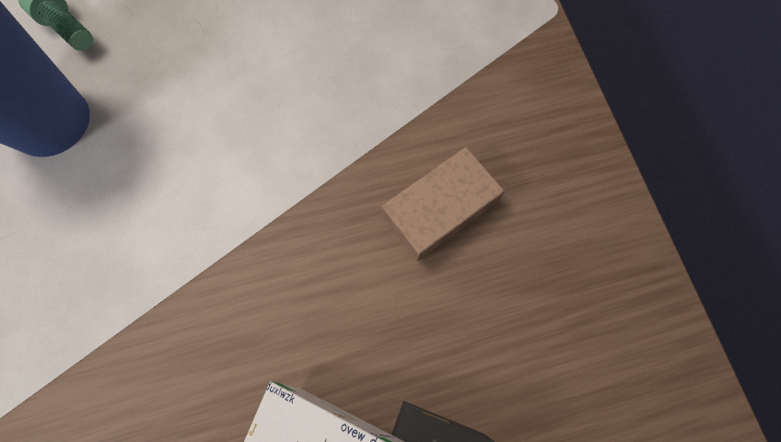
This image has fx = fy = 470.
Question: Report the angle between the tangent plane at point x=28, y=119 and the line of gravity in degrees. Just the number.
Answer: 7

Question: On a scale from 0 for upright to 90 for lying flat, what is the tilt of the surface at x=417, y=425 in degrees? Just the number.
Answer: 90

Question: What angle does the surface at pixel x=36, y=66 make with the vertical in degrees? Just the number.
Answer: 7

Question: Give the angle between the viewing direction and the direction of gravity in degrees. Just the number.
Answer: 17

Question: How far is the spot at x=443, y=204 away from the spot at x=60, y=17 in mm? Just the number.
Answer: 287

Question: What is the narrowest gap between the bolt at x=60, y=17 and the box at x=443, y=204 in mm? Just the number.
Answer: 236

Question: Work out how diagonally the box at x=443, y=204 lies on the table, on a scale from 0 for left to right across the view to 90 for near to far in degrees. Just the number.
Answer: 37

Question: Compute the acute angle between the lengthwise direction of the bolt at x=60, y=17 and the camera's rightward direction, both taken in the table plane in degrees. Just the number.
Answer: 43

